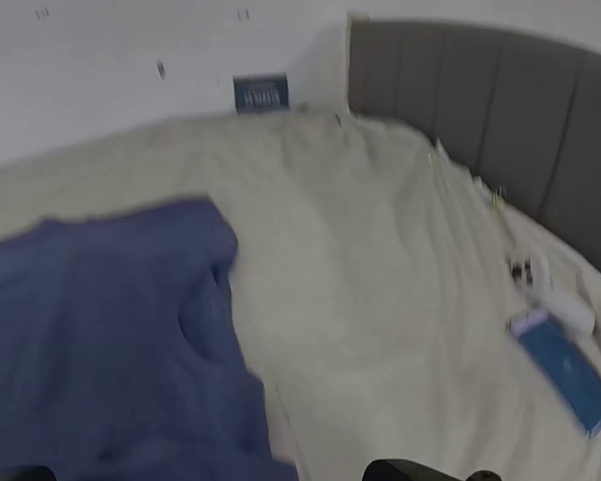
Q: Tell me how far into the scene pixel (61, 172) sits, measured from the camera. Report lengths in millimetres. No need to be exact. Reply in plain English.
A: It's about 662 millimeters away.
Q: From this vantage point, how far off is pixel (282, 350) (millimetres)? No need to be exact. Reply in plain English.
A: Roughly 297 millimeters from the viewpoint.
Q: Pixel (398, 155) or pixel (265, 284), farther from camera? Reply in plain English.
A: Pixel (398, 155) sits farther back.
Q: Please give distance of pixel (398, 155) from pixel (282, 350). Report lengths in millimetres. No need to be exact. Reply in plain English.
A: Roughly 505 millimeters.
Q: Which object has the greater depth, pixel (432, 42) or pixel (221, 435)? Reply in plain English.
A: Pixel (432, 42) is the more distant one.
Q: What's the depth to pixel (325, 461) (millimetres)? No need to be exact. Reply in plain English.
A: Approximately 216 millimeters.
